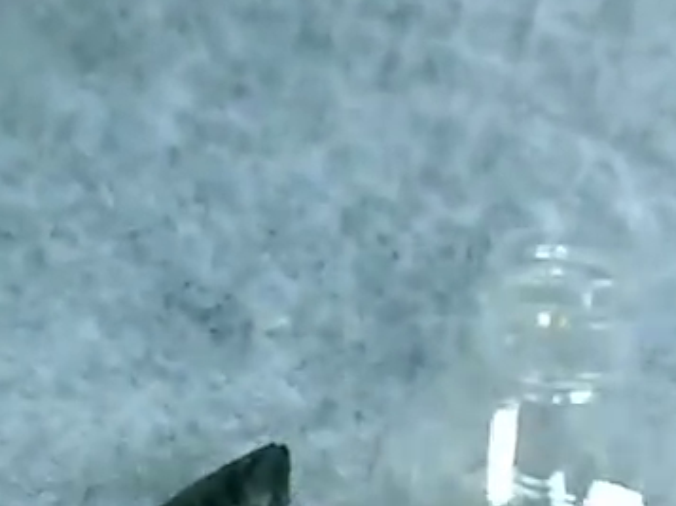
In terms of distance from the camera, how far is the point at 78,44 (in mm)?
110

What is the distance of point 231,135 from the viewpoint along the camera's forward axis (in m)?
0.11

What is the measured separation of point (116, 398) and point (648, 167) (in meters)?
0.08

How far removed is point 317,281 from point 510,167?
3.0 cm

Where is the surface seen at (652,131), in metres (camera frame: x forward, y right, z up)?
(0.108, 0.040, 0.015)

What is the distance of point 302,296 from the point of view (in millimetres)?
119

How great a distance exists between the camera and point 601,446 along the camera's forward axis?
0.387 ft

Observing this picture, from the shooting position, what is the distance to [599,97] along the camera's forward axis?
0.352 ft

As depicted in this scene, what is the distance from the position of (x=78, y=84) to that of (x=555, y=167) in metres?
0.06

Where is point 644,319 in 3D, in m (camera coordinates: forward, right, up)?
(0.117, 0.042, -0.009)

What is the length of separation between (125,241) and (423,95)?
1.76 inches

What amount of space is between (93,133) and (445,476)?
0.226ft

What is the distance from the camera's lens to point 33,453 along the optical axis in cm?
13.2

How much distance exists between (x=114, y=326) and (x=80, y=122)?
2.9 cm

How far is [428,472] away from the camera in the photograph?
0.412ft

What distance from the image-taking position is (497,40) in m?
0.11

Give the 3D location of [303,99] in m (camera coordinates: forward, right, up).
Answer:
(0.110, -0.004, 0.019)

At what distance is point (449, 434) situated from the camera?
0.12 meters

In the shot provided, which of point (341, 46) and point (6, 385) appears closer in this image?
point (341, 46)
